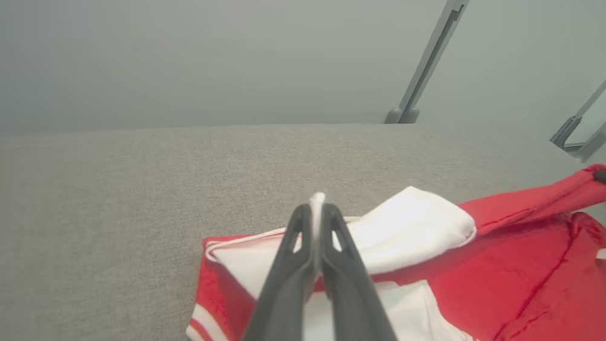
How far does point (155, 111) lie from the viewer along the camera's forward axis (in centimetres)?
60.4

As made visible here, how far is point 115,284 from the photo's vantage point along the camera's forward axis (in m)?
0.182

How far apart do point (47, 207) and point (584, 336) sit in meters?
0.405

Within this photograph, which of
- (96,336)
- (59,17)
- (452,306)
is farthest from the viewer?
(59,17)

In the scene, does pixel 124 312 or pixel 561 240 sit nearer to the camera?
pixel 124 312

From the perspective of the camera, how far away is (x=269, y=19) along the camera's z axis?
52.5cm

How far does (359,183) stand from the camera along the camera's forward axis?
0.309 meters

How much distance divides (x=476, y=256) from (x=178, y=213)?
0.824 feet

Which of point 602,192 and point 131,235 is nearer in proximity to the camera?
point 131,235

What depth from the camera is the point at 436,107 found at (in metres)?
0.790

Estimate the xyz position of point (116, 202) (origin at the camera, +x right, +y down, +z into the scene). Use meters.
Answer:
(-0.142, 0.025, 0.232)

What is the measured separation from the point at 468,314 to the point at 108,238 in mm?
257

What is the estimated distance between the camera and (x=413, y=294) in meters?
0.202

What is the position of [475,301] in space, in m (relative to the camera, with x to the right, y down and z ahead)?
(0.128, 0.097, 0.203)

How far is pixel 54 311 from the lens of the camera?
0.536ft

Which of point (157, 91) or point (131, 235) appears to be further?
point (157, 91)

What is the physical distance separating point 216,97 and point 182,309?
512 millimetres

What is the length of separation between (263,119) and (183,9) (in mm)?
271

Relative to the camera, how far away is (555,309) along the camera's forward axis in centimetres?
20.3

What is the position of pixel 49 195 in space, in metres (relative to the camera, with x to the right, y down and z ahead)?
(-0.189, 0.019, 0.226)

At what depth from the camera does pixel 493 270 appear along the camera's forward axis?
231mm

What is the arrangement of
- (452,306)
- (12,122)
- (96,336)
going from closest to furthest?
1. (96,336)
2. (452,306)
3. (12,122)

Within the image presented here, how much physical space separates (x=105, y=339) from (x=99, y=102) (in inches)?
20.10
